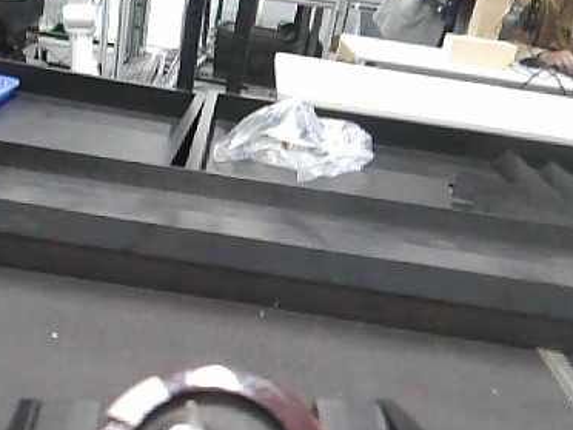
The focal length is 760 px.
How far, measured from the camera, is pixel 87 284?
0.759 m

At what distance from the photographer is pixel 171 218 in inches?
36.85

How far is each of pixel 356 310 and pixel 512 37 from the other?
2351 mm

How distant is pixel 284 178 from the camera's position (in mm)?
1373

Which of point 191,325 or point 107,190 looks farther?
point 107,190

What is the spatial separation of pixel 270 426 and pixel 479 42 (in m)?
2.629

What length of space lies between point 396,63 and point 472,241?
5.089 ft

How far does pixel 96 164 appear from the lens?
100.8 cm

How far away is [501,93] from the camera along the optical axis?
7.396 feet

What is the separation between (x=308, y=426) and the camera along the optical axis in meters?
0.098

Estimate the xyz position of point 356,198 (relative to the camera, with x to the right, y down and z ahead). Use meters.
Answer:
(0.091, -0.022, 1.016)

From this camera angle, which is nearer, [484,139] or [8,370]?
[8,370]

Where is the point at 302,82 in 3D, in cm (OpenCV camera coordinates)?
(4.0, -34.5, 200.7)

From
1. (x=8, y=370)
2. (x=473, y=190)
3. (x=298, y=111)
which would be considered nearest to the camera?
(x=8, y=370)

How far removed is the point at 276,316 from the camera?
2.525ft

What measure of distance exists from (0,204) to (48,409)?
68.2 cm

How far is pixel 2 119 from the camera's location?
4.869 ft

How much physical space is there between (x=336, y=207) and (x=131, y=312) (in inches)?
15.02

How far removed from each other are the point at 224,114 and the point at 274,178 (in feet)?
1.152

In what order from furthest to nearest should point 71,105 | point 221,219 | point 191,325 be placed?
point 71,105 > point 221,219 > point 191,325

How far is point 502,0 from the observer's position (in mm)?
2767

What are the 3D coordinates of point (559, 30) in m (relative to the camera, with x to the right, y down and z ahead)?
(0.991, -0.674, 2.948)

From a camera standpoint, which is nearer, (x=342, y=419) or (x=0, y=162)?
(x=342, y=419)
